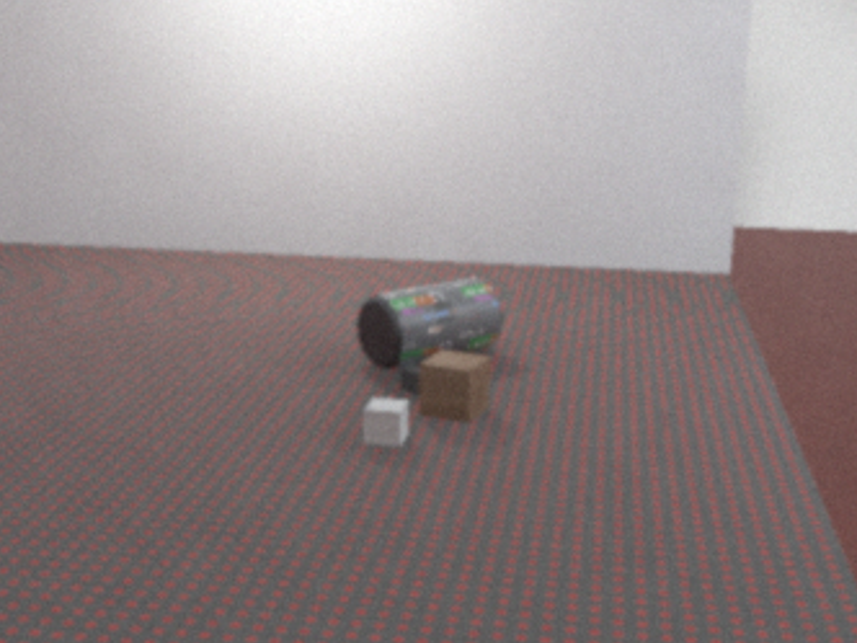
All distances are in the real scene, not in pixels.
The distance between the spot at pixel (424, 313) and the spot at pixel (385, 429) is 192 millimeters.
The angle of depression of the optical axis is 15°.
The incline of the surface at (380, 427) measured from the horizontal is 90°.
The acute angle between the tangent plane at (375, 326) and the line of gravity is 0°.
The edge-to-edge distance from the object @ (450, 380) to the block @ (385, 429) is 43 millimeters.
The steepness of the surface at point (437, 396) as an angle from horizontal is 90°.
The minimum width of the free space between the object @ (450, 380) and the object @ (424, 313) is 67 millimeters.
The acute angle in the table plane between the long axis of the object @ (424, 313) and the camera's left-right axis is 38°.
